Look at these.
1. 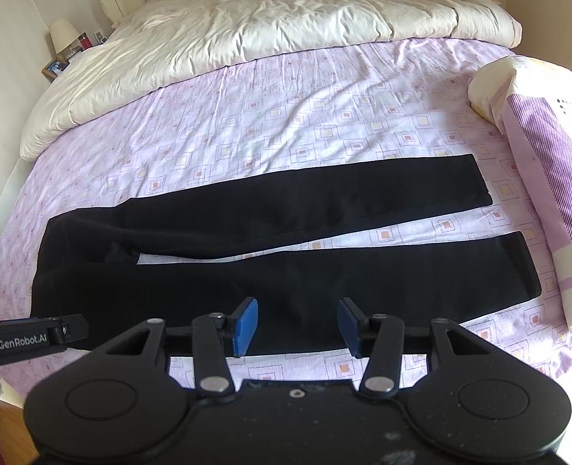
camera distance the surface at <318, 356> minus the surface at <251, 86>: -26.8 centimetres
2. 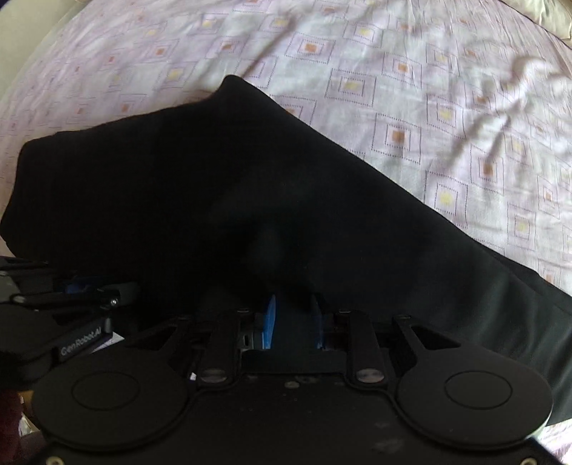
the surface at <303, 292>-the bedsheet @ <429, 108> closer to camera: the surface at <303, 292>
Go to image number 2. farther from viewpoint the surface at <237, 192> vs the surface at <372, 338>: the surface at <237, 192>
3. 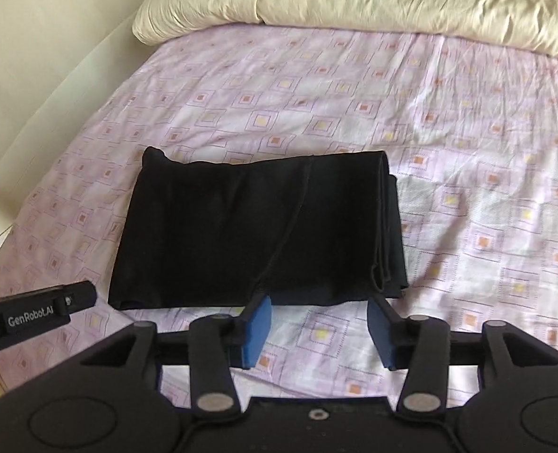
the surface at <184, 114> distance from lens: 52.8 centimetres
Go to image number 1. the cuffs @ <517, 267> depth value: 27.6 centimetres
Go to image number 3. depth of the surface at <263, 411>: 5.7 centimetres
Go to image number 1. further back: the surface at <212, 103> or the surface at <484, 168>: the surface at <212, 103>
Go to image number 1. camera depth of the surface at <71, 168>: 57.6 centimetres
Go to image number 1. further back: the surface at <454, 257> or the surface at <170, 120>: the surface at <170, 120>
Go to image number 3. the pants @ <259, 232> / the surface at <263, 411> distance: 29.4 centimetres
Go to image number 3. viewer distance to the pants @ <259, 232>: 34.9 centimetres
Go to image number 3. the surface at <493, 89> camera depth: 39.9 centimetres
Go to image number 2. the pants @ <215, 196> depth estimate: 15.9 centimetres
